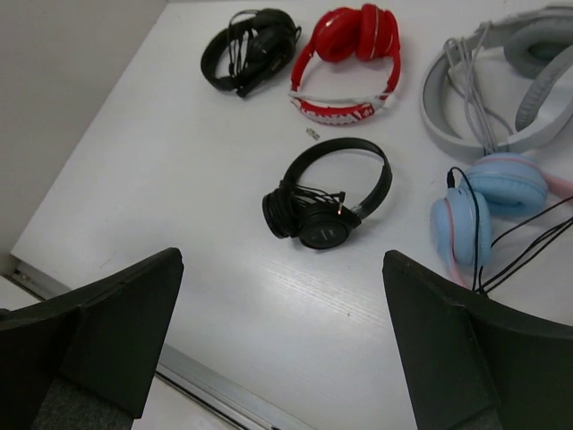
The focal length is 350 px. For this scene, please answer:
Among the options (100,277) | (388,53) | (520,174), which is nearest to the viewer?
(520,174)

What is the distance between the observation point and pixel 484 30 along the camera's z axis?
467 mm

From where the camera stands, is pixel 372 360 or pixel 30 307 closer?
pixel 30 307

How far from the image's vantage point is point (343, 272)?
46.7cm

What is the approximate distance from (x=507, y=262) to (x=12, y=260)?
874mm

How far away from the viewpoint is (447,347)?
88mm

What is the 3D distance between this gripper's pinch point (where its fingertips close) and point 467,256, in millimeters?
293

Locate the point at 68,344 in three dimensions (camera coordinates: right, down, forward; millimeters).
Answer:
(-49, 29, 76)

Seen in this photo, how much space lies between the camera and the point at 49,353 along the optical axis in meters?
0.070

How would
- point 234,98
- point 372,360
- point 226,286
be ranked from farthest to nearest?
point 234,98 → point 226,286 → point 372,360

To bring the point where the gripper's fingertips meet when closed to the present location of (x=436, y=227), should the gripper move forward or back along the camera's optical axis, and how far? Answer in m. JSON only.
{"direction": "forward", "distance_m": 0.240}

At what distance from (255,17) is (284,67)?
105 mm

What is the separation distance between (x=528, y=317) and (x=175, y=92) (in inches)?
30.32

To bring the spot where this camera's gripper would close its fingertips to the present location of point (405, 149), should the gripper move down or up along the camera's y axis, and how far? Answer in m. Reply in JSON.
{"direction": "up", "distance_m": 0.110}

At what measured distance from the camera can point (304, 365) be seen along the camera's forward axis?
0.437 m

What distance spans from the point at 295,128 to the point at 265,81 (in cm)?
13.8

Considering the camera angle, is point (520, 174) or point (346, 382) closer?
point (520, 174)

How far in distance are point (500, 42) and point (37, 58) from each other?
793 mm

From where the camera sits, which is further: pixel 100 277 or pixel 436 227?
pixel 100 277

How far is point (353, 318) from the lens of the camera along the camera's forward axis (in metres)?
0.440

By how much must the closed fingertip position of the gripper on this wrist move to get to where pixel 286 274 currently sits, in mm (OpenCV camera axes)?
(-6, 68, 343)

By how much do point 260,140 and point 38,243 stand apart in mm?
493

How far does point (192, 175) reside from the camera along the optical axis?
62.4 centimetres

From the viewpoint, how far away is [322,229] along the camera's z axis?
0.448 metres

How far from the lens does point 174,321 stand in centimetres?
52.3

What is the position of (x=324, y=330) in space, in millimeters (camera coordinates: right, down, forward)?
(38, 149, 446)

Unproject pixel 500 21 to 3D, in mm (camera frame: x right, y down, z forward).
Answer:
(266, -246, 447)
